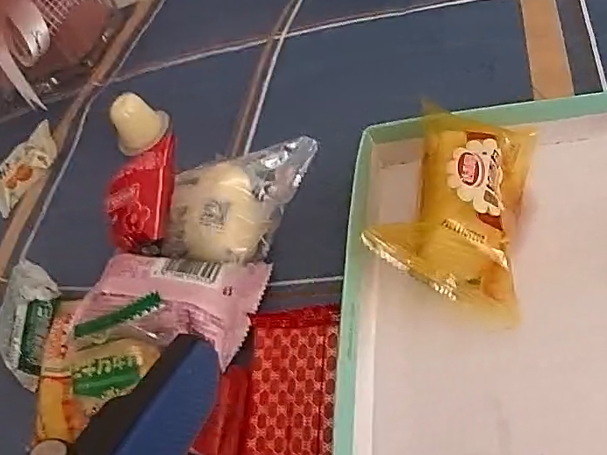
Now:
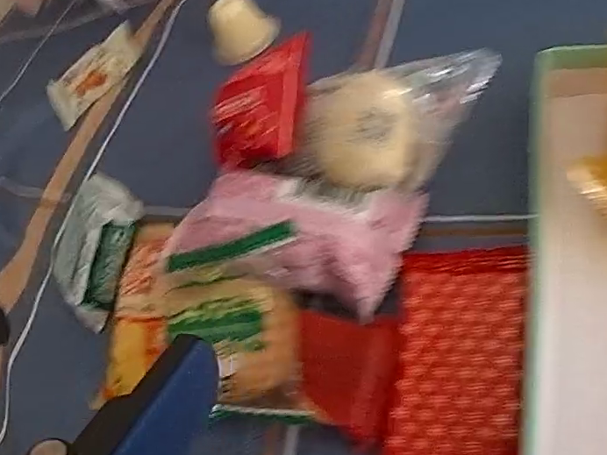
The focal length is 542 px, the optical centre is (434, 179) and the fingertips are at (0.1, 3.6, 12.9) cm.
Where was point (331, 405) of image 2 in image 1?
[197, 440]
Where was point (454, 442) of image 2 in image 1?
out of view
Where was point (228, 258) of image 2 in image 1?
[115, 324]
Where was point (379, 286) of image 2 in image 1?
[231, 342]
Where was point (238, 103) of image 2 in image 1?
[122, 197]
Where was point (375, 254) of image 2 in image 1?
[225, 317]
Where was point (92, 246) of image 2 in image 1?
[21, 320]
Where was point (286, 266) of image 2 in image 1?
[156, 329]
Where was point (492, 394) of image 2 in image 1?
[320, 427]
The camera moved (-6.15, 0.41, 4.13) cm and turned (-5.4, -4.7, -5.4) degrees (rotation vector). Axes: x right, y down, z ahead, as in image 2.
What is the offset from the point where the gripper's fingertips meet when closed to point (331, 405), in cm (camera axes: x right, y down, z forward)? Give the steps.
Match in image 1: (197, 440)
Lens distortion: too large to triangulate
Depth ≈ 18.1 cm
Right of the camera ≈ -3.7 cm
Down from the camera ≈ 8.1 cm
Offset = (right, down, depth) - fingertips = (-3.7, 8.1, 18.1) - (0.1, 3.6, 12.9) = (-3.8, 4.5, 5.2) cm
Between the fingers? no
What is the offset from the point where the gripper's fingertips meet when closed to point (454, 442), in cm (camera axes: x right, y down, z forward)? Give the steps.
Match in image 1: out of view, so can't triangulate
Depth ≈ 17.8 cm
Right of the camera ≈ 0.7 cm
Down from the camera ≈ 9.4 cm
Offset = (right, down, depth) - fingertips = (0.7, 9.4, 17.8) - (0.1, 3.6, 12.9) = (0.6, 5.8, 4.9) cm
Between the fingers? no
